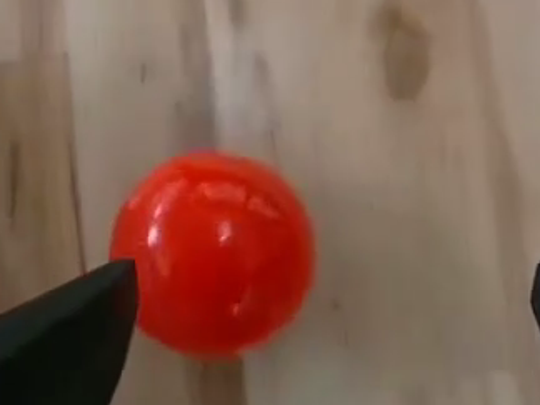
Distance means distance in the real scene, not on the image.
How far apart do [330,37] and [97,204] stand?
0.09 m

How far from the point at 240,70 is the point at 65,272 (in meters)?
0.08

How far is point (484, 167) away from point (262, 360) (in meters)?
0.10

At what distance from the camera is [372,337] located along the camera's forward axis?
0.566ft

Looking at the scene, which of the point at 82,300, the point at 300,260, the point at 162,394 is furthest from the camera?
the point at 162,394

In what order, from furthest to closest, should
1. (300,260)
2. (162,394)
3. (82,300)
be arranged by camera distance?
(162,394) → (300,260) → (82,300)

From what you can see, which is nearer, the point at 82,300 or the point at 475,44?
the point at 82,300

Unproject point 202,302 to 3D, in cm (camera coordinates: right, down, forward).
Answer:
(-1.7, 2.5, 13.5)

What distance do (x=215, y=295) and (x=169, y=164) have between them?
37mm

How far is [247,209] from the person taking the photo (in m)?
0.14

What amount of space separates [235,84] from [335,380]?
0.10 metres

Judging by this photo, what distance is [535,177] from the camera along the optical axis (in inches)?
7.14

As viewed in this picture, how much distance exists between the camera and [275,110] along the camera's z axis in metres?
0.18

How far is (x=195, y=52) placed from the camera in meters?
0.18

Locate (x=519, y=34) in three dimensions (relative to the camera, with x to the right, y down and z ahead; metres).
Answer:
(0.089, -0.060, 0.186)

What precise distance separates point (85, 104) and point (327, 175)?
0.262ft

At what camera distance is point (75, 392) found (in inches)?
3.30

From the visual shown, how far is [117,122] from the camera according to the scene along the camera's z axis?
17.3cm

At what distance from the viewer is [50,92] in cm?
17.2

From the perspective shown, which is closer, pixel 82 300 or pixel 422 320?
pixel 82 300

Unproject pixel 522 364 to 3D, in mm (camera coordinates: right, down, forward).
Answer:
(84, 54, 175)

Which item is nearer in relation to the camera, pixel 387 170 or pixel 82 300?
pixel 82 300

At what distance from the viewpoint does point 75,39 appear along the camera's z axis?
0.572 ft
